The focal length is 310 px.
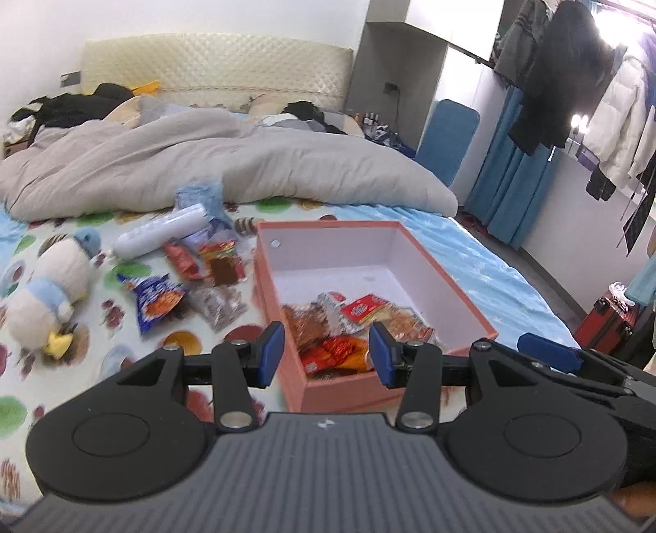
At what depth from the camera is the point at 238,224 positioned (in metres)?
0.738

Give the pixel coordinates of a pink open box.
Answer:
(287, 371)

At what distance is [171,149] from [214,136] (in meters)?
0.190

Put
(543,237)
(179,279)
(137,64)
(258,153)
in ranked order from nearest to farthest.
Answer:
(179,279) < (258,153) < (137,64) < (543,237)

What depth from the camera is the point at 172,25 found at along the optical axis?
51.22 inches

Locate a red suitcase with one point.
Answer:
[607,324]

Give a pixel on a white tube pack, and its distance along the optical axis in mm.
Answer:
[164, 232], 569 mm

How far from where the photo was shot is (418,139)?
190.0 centimetres

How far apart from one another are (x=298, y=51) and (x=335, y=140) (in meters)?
1.057

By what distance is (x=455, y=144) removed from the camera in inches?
64.71

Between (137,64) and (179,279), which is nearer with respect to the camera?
(179,279)

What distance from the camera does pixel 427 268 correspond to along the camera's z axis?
570 millimetres

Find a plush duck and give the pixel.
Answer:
(49,287)

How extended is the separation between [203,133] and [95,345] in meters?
0.709

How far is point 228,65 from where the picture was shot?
61.05 inches

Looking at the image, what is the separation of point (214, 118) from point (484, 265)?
0.966m

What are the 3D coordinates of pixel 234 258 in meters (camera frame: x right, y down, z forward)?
(-0.178, 0.002, 0.570)

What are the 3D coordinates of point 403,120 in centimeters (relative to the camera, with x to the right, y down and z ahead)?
(53.9, -97.8, 199.6)

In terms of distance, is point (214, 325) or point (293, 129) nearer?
point (214, 325)

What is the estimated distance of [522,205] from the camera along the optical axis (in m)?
1.954

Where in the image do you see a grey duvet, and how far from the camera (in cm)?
[205,164], 73.0 cm

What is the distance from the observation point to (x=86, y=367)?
1.119ft
